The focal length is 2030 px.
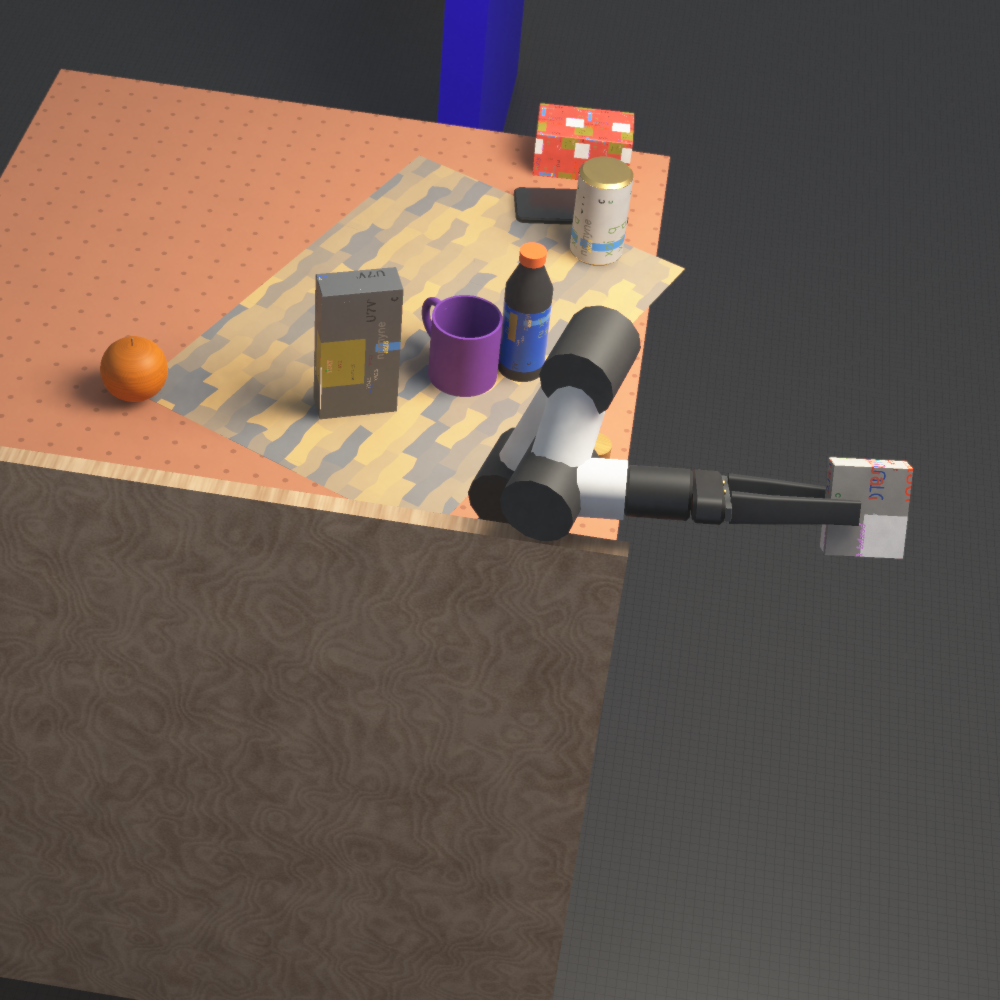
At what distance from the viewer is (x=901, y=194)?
157.68 inches

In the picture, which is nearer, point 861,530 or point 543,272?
point 861,530

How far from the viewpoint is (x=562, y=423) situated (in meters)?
1.890

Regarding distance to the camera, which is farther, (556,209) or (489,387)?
(556,209)

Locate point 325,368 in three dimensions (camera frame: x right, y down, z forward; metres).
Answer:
(-0.191, -0.144, 2.224)

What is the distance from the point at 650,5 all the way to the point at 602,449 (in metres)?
2.456

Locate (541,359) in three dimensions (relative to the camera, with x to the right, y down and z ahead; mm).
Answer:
(48, -161, 2338)

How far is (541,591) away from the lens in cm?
197.4

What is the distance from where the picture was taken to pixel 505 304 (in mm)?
2291

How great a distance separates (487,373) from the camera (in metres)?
2.311

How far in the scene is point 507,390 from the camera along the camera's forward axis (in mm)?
2336

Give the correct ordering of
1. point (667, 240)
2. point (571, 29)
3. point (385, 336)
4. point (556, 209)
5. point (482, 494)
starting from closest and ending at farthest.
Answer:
point (482, 494) → point (385, 336) → point (556, 209) → point (667, 240) → point (571, 29)

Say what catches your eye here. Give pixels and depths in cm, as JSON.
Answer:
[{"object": "box", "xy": [357, 342], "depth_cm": 220.9}, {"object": "mug", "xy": [463, 344], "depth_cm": 226.8}]

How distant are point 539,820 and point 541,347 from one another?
53.4 centimetres

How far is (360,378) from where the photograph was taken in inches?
88.44

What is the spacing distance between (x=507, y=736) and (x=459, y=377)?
1.396 ft

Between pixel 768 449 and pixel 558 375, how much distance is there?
1599mm

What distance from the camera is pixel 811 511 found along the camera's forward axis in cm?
187.7
